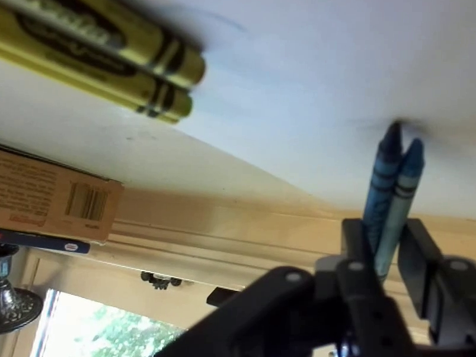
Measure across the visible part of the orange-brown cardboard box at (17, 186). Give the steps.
Physical size ~ 5.2 cm
Edge pixels: (10, 229), (23, 154)
Size in pixels = sqrt((23 - 10)**2 + (229 - 154)**2) = 76 px
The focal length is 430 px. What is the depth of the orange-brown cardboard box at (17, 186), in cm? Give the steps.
Depth = focal length * physical size / size in pixels = 430 * 5.2 / 76 = 29.4 cm
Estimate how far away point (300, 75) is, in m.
0.11
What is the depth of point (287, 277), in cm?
11.7
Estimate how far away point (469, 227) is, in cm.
28.3
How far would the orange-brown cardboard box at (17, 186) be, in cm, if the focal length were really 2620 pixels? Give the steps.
Depth = focal length * physical size / size in pixels = 2620 * 5.2 / 76 = 179.3 cm
